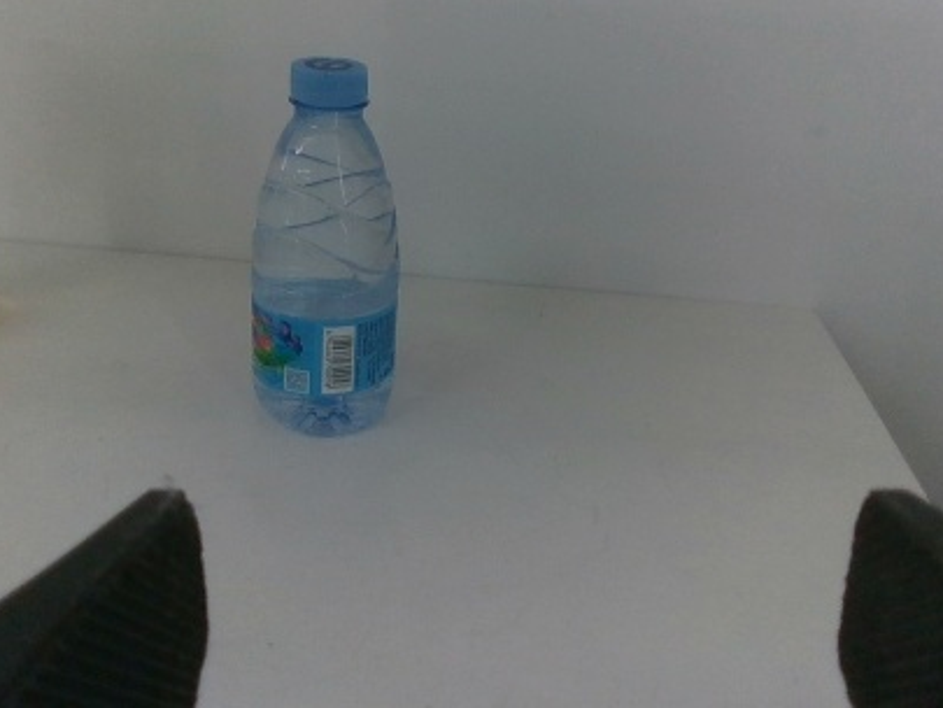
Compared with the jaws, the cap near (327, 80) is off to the left.
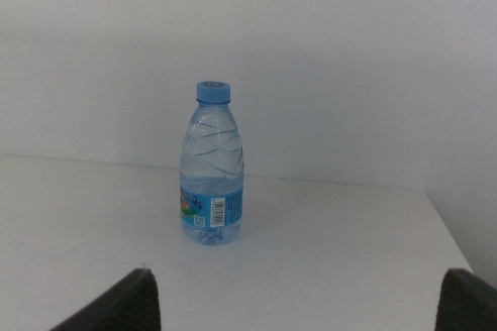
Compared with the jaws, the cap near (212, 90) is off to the left.
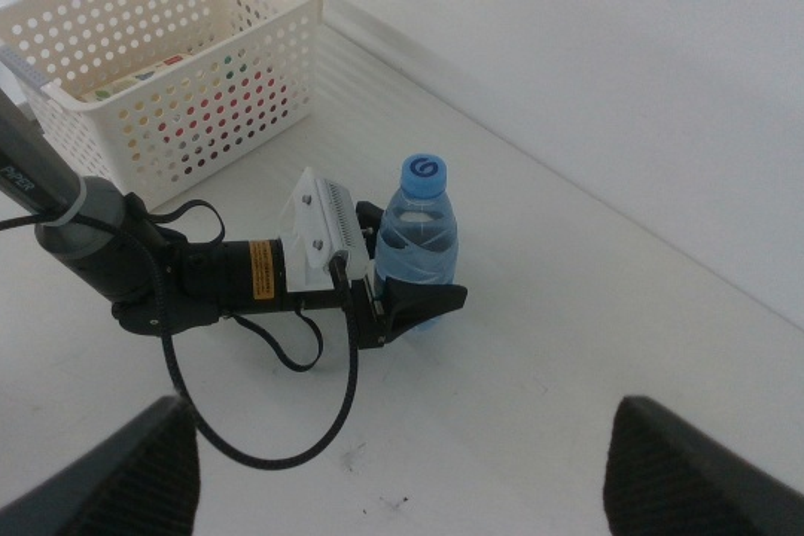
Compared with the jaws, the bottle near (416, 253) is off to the right.
